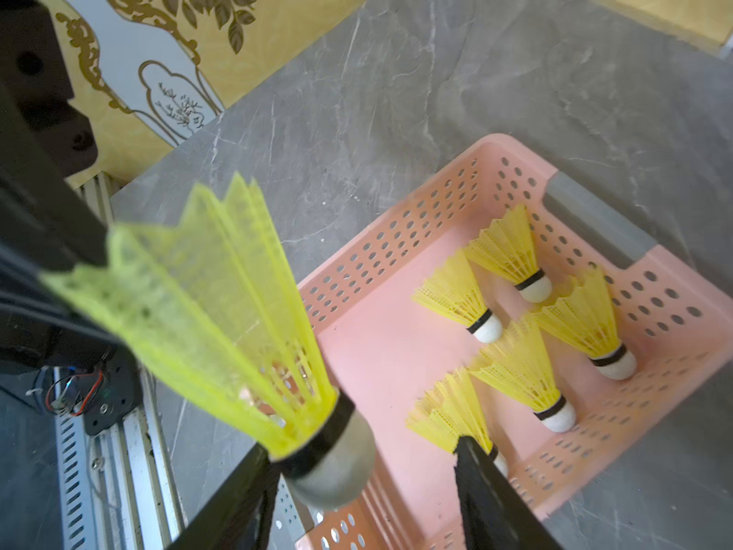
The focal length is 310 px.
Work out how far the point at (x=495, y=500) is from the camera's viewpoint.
It's about 69 mm away.
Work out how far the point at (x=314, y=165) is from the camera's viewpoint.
It's about 423 mm away.
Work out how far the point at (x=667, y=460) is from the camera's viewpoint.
It's about 229 mm away.
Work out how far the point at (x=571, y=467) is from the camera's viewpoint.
It's about 190 mm away.
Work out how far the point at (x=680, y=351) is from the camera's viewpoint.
It's about 220 mm away.
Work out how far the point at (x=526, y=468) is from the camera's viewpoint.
It's about 233 mm away.
